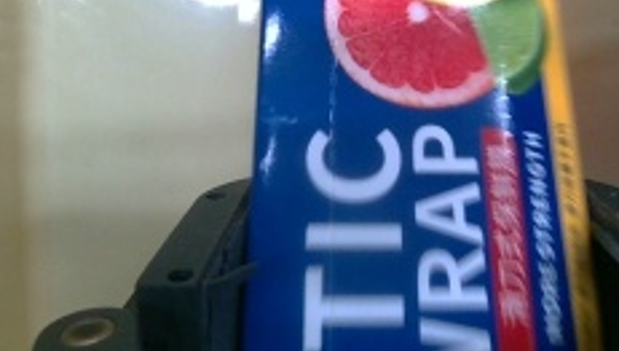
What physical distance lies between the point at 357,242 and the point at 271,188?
0.046 feet

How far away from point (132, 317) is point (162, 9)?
16.4 cm

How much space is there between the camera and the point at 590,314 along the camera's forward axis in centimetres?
7.6

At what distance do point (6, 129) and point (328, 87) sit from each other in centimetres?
15.2

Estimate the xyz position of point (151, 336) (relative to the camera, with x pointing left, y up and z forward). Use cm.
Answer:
(1.9, -2.0, 7.3)

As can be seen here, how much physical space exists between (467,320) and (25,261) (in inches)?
7.26

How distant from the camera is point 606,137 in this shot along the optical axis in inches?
4.07

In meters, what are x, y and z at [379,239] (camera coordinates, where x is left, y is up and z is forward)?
(-0.010, -0.009, 0.079)

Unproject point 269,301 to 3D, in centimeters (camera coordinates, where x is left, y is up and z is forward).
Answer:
(0.5, -1.7, 7.8)

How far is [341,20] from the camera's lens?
0.287ft

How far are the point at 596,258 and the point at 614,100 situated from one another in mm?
45

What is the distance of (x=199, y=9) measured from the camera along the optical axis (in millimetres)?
214

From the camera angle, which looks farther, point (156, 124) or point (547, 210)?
point (156, 124)

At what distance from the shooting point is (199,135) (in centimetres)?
22.2

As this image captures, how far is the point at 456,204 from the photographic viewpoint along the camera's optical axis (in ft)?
0.261

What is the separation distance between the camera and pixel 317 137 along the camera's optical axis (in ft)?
0.272

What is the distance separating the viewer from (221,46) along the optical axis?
0.218m

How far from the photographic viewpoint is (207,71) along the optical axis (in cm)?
21.9

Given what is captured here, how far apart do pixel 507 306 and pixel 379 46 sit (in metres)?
0.041

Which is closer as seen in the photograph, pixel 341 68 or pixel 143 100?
pixel 341 68

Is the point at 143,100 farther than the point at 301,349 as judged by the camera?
Yes
